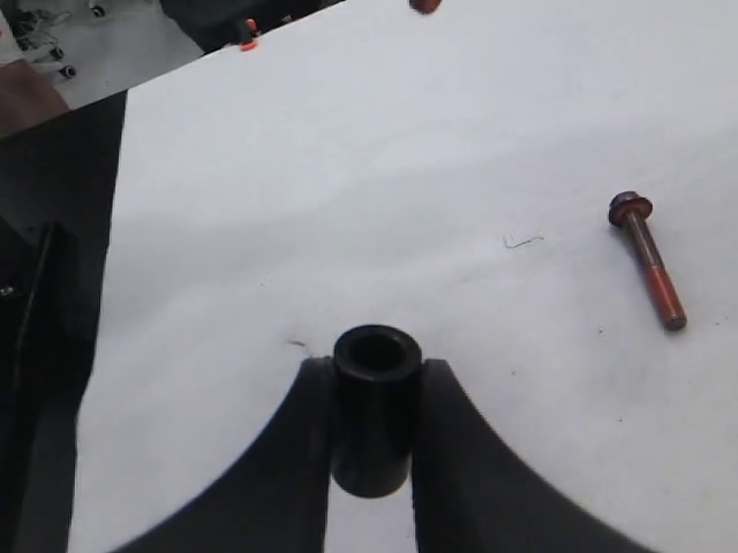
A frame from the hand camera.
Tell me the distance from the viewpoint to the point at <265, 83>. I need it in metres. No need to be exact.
0.51 meters

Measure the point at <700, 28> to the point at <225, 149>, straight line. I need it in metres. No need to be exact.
0.35 meters

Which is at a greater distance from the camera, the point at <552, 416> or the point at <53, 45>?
the point at <53, 45>

